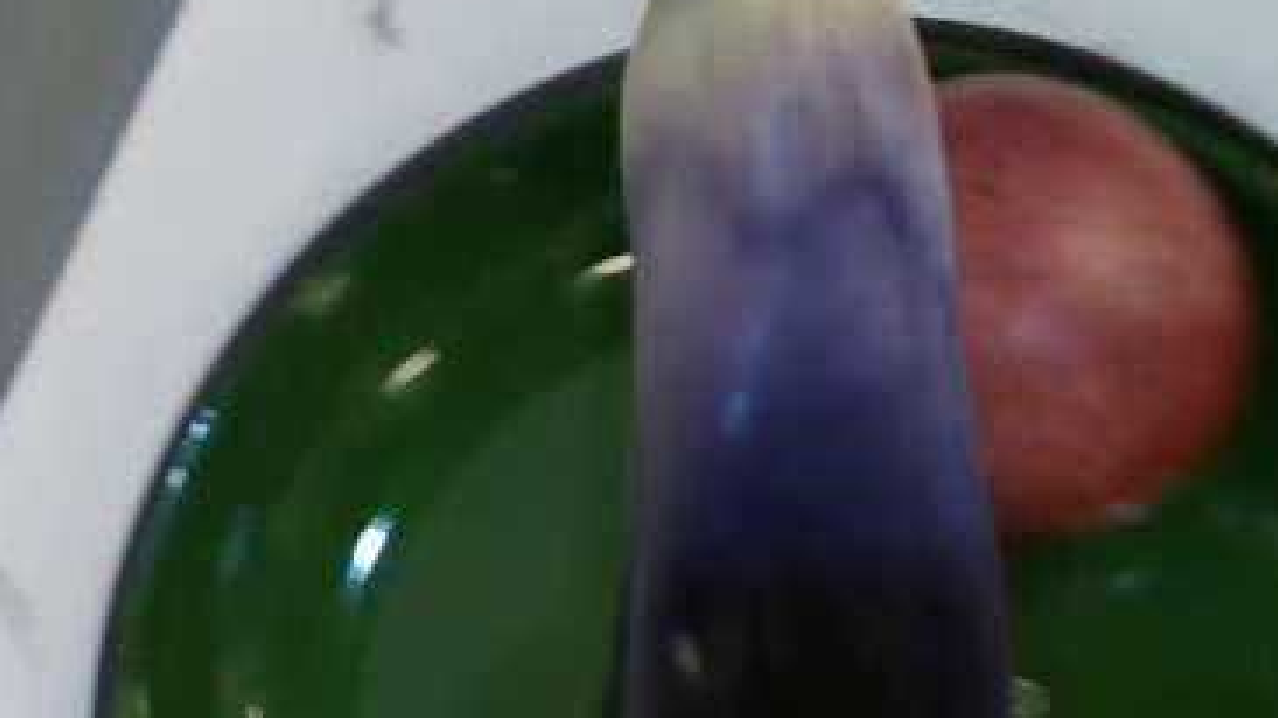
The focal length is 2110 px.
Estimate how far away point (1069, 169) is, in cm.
29.6
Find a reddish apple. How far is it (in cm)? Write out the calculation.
Position in the image: (1097, 302)
Edge pixels: (1087, 88), (1131, 510)
Apparent size = sqrt((1131 - 1087)^2 + (510 - 88)^2) = 424 px
Physical size: about 6.1 cm
Distance = focal length * physical size / apparent size = 2110 * 6.1 / 424 = 30.4 cm
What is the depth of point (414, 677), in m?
0.373
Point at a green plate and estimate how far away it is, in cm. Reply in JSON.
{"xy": [348, 688], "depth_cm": 37.5}
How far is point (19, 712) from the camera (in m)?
0.402
